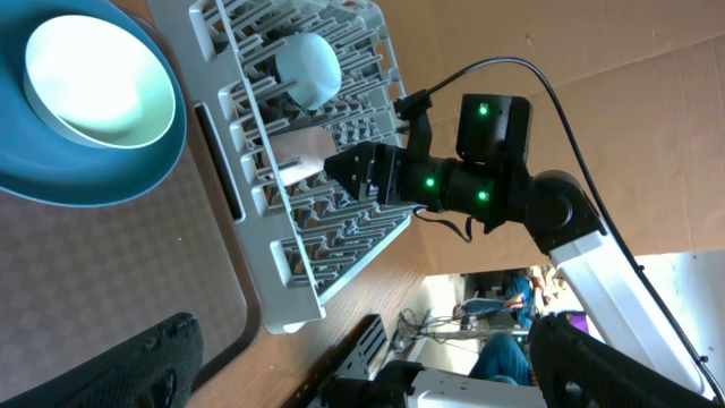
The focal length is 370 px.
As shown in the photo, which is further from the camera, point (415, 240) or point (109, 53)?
point (415, 240)

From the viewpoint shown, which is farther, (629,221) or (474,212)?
(629,221)

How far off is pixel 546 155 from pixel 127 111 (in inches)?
31.12

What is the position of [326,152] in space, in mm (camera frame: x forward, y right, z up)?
(506, -52, 71)

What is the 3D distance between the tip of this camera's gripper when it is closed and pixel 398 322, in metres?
0.776

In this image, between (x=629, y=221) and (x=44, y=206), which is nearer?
(x=44, y=206)

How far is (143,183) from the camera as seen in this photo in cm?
35.2

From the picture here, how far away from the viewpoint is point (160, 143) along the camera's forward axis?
37.8 centimetres

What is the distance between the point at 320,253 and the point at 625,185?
65.9 centimetres

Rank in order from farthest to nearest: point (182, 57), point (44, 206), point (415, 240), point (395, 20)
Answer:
point (415, 240) > point (395, 20) > point (182, 57) > point (44, 206)

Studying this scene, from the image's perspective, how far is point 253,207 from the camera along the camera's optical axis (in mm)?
450

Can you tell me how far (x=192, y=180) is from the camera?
44.0cm

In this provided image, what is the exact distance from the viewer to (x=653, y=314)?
0.332m

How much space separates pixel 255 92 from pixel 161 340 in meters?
0.440

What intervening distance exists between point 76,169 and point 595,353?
41.2 cm

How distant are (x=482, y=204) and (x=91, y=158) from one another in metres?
0.381

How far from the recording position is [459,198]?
38.3 centimetres

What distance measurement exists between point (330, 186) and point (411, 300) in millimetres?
479

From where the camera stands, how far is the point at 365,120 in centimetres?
78.9

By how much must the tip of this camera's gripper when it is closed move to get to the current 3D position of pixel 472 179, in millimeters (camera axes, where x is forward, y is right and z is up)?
(279, 111, 59)

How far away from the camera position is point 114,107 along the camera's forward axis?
370mm

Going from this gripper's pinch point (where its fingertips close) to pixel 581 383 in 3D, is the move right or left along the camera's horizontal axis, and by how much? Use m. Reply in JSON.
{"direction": "right", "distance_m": 0.048}

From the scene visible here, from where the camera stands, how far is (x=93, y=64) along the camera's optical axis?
35.1cm

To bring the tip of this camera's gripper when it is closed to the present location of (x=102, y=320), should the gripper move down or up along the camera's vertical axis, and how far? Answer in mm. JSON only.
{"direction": "down", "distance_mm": 73}

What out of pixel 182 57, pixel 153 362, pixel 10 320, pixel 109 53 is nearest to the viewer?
pixel 153 362

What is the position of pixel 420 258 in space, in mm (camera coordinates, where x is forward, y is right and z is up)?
(1010, 153, -149)

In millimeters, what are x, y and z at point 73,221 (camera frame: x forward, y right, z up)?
(329, -264, -16)
